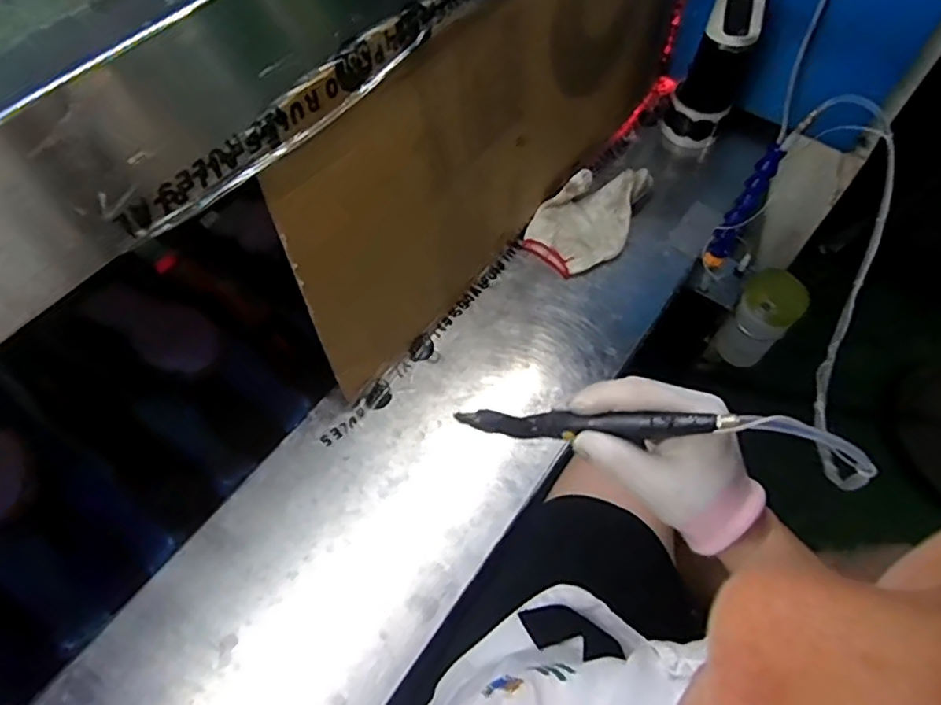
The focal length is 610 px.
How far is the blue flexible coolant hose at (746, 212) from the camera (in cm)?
71.5
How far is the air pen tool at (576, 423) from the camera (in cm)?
34.9
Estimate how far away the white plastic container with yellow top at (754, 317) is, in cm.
83.1
